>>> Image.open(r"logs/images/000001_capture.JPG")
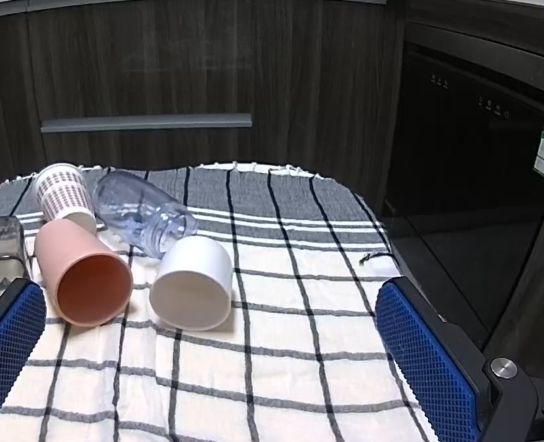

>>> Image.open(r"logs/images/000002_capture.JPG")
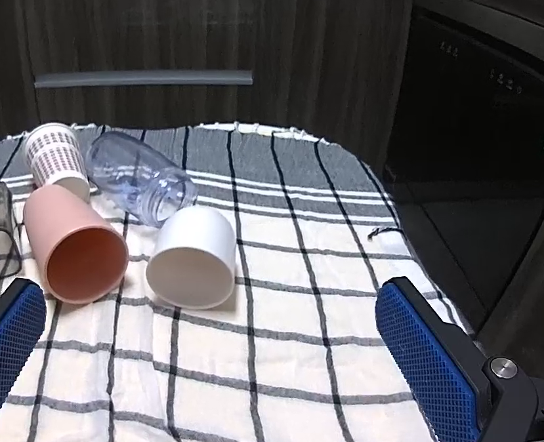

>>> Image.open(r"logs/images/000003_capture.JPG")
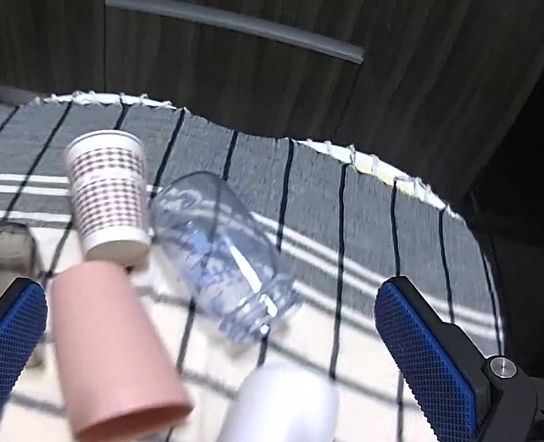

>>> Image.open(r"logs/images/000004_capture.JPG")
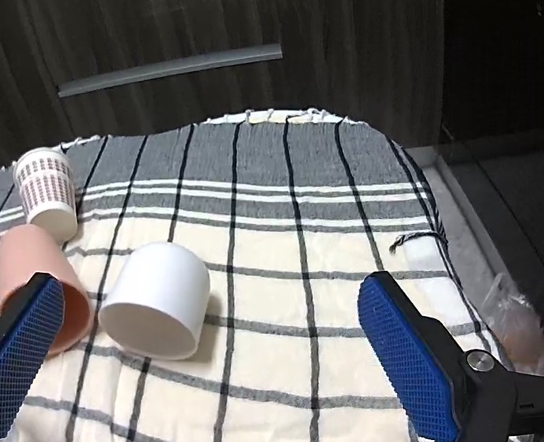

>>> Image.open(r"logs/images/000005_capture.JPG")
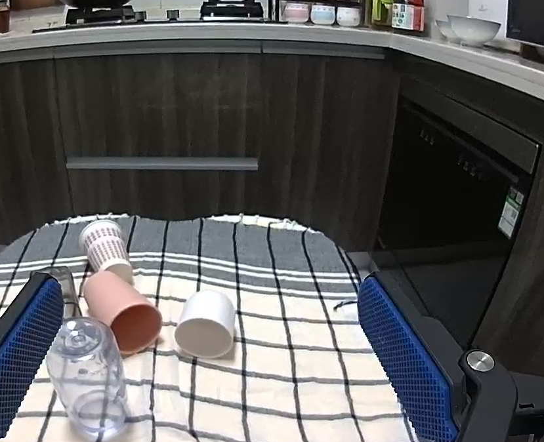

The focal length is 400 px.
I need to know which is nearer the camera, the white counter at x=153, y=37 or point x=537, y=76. point x=537, y=76
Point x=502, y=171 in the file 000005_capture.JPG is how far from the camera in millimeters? 670
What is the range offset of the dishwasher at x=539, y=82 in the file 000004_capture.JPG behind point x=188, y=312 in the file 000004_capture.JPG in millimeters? 278
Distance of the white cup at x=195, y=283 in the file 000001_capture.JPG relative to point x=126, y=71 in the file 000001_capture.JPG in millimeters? 819
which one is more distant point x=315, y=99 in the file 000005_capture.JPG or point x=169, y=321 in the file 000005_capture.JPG point x=315, y=99 in the file 000005_capture.JPG
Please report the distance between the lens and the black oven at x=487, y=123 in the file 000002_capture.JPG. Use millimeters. 683
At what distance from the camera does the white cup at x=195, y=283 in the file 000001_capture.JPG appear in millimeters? 318
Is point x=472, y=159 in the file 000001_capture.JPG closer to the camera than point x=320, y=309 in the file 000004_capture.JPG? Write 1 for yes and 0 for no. 0
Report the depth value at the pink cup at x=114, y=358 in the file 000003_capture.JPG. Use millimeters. 198
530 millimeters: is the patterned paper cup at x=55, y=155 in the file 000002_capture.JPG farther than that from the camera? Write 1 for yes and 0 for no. 0
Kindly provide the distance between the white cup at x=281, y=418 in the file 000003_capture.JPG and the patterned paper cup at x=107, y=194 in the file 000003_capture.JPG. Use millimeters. 196
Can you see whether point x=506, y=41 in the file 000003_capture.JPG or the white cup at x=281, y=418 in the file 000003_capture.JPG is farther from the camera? point x=506, y=41 in the file 000003_capture.JPG
